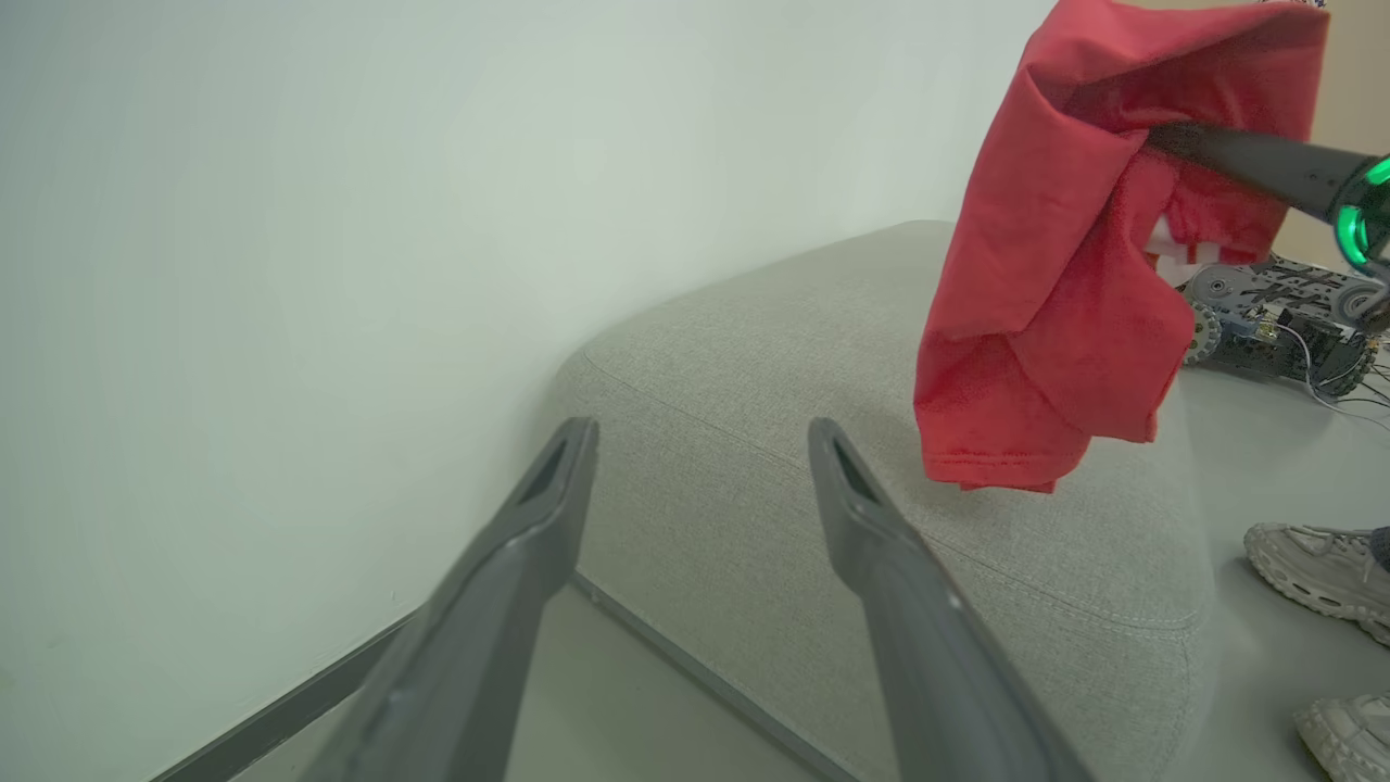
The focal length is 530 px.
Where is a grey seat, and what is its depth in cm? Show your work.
Pixel: (779, 349)
Edges: (582, 578), (1188, 474)
Size in the image = √((1188 − 582)² + (578 − 474)²) = 615 px
Actual size ≈ 52.2 cm
Depth = focal length × actual size ÷ size in the image = 530 × 52.2 ÷ 615 = 45.0 cm
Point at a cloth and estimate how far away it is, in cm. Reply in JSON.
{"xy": [1059, 324], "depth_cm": 25.1}
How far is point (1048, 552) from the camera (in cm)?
32.1
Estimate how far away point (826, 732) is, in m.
0.40
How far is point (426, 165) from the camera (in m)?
0.38
